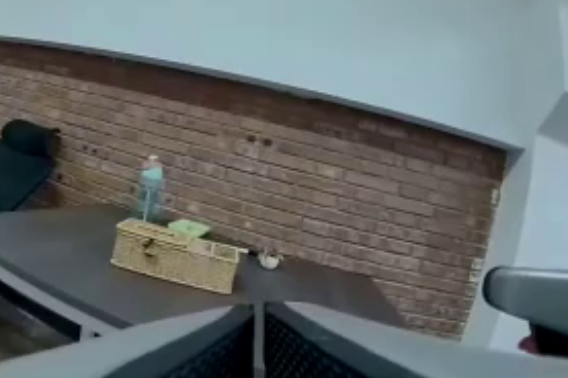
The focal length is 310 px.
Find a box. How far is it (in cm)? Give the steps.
Pixel: (175, 251)
Edge pixels: (114, 240), (237, 273)
Apparent span = √((237 − 114)² + (273 − 240)²) = 127 px
True span ≈ 31.9 cm
Distance from the camera = focal length × true span / apparent span = 310 × 31.9 / 127 = 77.9 cm
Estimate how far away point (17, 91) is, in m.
1.514
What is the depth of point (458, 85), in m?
1.161
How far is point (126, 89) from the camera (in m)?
1.437
